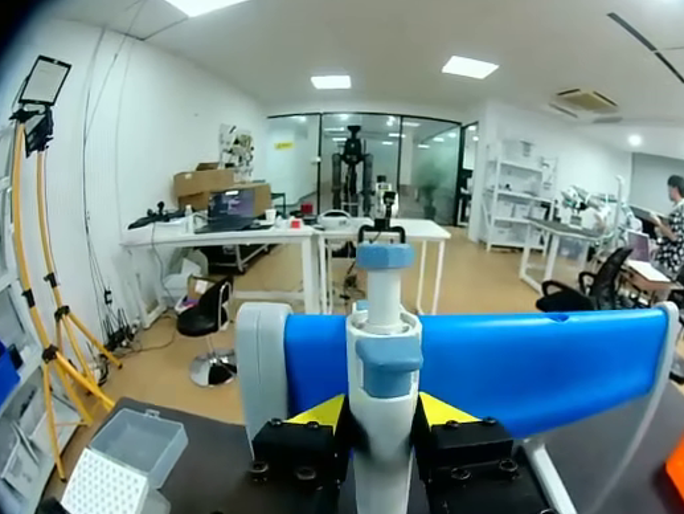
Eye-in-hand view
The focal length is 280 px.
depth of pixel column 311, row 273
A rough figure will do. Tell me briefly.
Around 1.7 m.
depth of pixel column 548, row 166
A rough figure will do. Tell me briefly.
Around 3.6 m.
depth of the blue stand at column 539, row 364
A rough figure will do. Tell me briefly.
Around 0.1 m.
